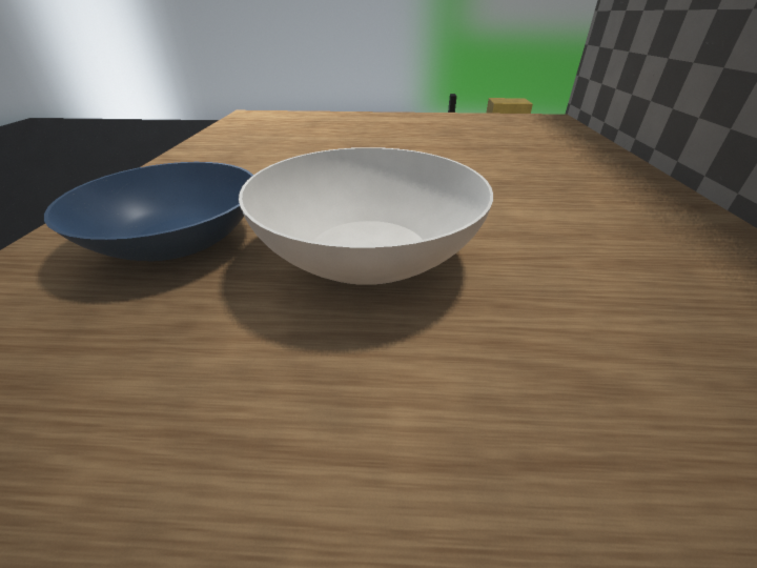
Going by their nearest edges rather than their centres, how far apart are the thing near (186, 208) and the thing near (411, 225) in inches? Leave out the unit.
0.4
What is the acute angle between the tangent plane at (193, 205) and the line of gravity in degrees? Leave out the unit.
53
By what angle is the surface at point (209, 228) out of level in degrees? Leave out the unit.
61
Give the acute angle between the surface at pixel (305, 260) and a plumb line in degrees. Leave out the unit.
25
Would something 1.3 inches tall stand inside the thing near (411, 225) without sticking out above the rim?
yes
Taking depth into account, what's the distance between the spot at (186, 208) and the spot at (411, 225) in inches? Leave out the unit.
9.9
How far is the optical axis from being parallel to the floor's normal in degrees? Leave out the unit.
53
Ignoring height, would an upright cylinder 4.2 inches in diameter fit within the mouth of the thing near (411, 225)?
yes
